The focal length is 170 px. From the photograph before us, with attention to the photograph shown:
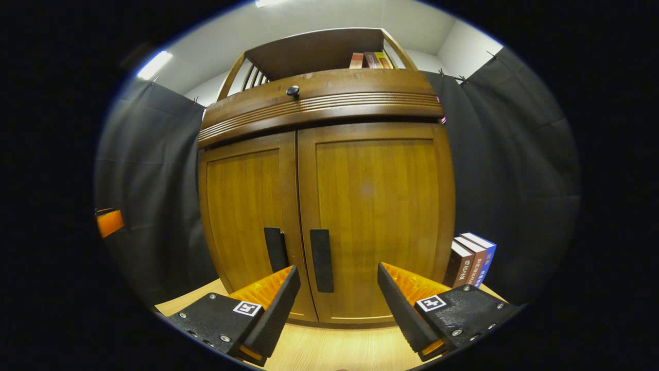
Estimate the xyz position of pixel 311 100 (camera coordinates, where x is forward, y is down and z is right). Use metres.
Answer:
(0.280, -0.197, -0.038)

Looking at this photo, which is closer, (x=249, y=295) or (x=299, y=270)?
(x=249, y=295)

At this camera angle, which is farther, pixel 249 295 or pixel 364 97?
pixel 364 97

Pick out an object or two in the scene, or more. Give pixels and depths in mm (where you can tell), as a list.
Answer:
- pale tabletop [329,350]
- shoe cabinet [329,206]: 287 mm

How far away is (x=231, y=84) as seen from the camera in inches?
15.59

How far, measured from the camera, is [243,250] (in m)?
0.313

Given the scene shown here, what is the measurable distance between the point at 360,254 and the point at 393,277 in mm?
175

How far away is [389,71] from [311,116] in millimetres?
218

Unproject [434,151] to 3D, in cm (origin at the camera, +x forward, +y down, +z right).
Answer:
(25.3, -7.8, 19.0)

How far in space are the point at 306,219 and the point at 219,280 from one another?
29.02 inches

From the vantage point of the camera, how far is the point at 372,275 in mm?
275

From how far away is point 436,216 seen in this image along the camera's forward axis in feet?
0.828

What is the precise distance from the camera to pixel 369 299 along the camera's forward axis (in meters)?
0.279

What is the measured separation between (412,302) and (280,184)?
0.943ft

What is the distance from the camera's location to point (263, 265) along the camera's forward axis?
308 millimetres

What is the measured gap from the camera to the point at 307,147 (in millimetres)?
291

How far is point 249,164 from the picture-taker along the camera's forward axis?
31.0cm
